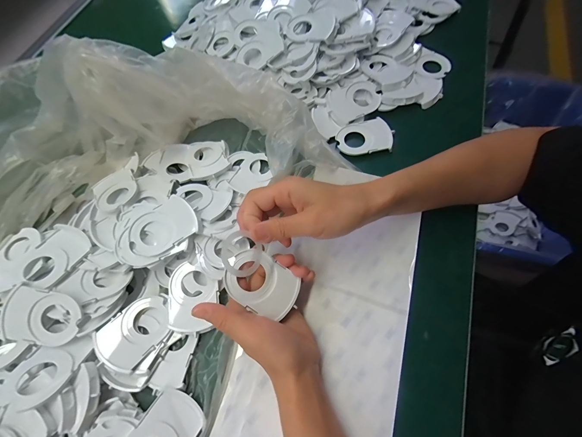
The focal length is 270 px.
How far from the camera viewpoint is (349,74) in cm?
41.6

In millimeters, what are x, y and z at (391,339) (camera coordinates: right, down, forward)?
(104, 124, 276)

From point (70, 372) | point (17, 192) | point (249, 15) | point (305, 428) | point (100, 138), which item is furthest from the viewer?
point (249, 15)

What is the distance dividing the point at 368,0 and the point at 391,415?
0.596 m

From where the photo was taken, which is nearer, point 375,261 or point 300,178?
point 300,178

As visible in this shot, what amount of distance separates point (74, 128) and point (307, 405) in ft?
1.415

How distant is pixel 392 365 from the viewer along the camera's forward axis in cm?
26.8

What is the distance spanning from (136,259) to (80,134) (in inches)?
8.20

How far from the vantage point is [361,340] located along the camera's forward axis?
0.282 m

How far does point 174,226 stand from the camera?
314 mm

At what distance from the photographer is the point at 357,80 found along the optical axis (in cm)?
40.8

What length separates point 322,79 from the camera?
41.0 cm

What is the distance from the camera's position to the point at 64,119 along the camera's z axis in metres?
0.349

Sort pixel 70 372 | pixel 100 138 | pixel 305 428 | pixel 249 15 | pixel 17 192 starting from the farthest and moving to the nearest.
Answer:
1. pixel 249 15
2. pixel 100 138
3. pixel 17 192
4. pixel 70 372
5. pixel 305 428

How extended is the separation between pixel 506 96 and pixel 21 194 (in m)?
1.079

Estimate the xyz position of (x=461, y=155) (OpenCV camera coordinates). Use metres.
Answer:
(0.177, -0.065, 0.276)

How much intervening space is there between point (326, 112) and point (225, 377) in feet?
1.204

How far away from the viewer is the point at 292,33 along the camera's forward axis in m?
0.420

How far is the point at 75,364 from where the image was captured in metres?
0.268

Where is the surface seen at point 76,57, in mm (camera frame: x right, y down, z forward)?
(-217, -162, 271)

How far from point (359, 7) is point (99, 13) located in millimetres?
638

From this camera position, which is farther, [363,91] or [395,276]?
[363,91]

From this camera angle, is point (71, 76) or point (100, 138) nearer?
point (71, 76)
